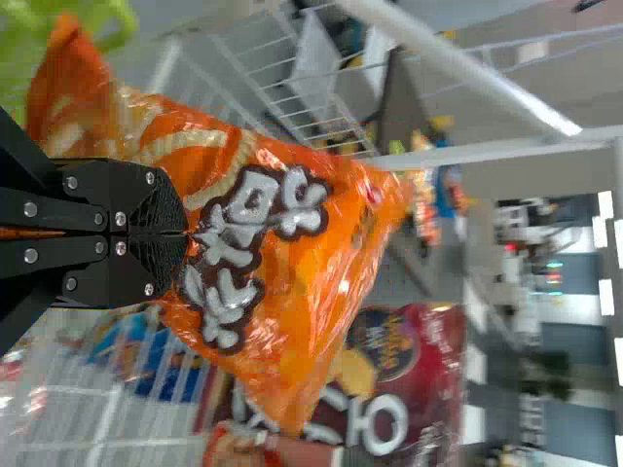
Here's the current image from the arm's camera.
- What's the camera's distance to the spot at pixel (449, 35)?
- Its depth is about 2.094 metres.
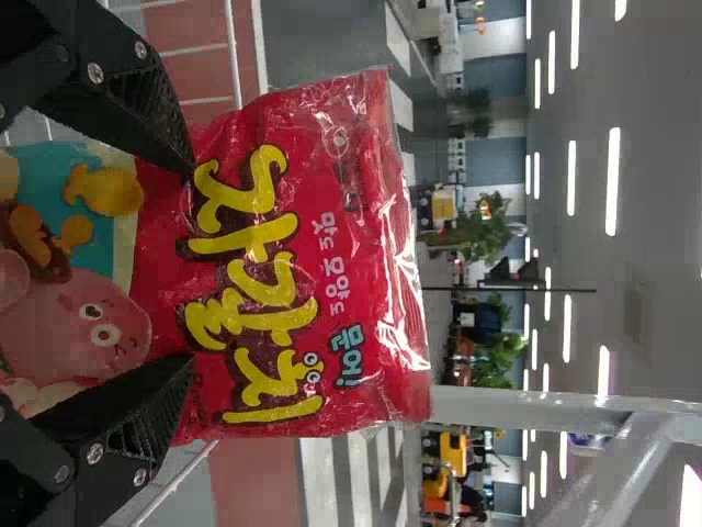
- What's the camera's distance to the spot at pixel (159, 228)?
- Its depth is about 0.158 metres.
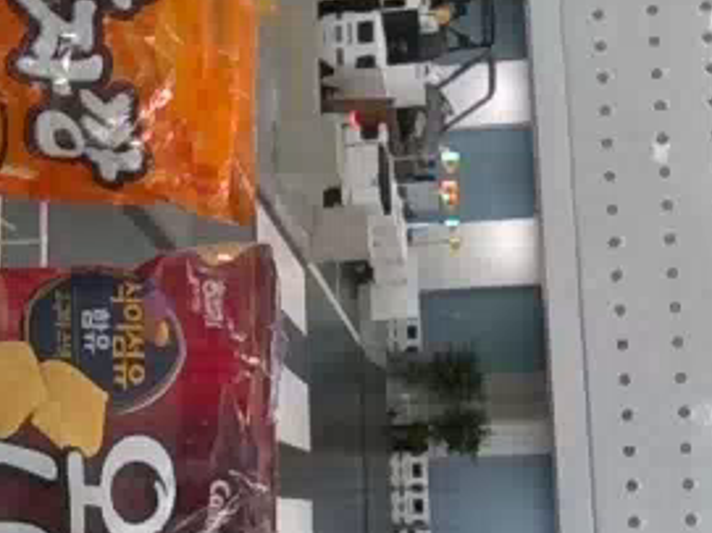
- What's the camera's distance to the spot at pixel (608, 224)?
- Its depth is about 0.484 metres.
